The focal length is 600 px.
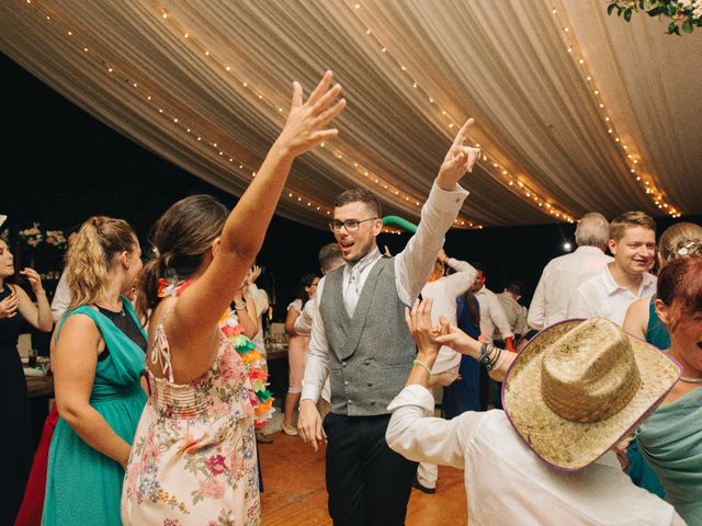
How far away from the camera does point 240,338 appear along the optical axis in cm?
195

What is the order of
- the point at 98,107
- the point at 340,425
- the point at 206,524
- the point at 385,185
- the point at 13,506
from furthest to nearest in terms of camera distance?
1. the point at 385,185
2. the point at 98,107
3. the point at 13,506
4. the point at 340,425
5. the point at 206,524

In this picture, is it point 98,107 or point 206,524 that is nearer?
point 206,524

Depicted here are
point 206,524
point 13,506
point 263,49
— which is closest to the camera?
point 206,524

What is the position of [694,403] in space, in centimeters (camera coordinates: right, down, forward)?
(68, 28, 118)

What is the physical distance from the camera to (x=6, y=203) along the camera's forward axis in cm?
518

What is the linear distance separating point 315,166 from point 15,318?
128 inches

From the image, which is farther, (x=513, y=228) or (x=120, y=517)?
(x=513, y=228)

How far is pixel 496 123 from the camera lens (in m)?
4.98

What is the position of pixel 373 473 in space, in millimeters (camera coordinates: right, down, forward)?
(74, 697, 1970)

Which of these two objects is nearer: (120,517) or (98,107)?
(120,517)

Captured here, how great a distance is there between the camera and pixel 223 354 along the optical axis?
1.35m

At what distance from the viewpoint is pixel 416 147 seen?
17.8 feet

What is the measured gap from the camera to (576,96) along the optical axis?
455 centimetres

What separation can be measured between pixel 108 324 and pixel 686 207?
8.28 metres

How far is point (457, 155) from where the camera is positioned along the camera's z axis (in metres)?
1.60

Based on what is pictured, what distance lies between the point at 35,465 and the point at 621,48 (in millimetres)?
3938

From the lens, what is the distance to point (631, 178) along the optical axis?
649 centimetres

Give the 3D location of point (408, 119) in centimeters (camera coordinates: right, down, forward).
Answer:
(47, -117, 489)

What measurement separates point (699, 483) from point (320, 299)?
53.3 inches

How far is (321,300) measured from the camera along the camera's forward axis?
86.4 inches

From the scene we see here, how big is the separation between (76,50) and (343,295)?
10.3ft

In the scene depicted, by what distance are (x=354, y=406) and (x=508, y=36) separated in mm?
2746
